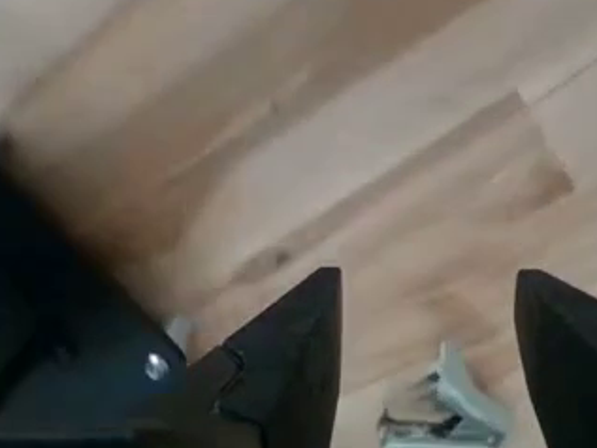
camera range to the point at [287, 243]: 24cm
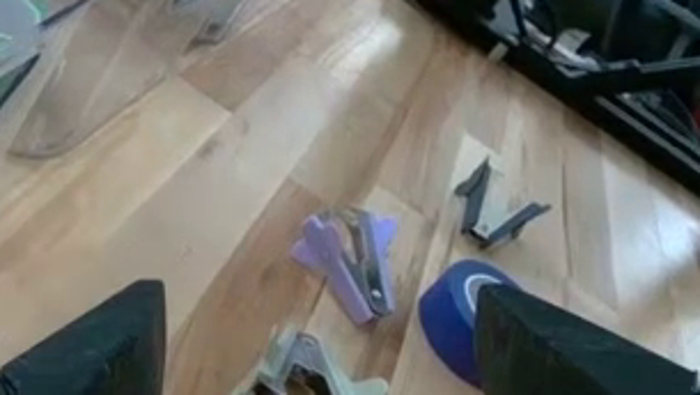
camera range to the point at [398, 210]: 43cm
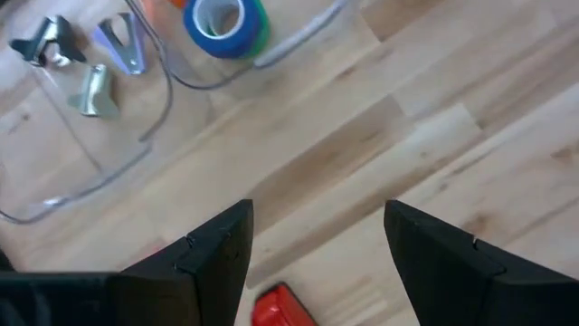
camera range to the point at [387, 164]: 29cm
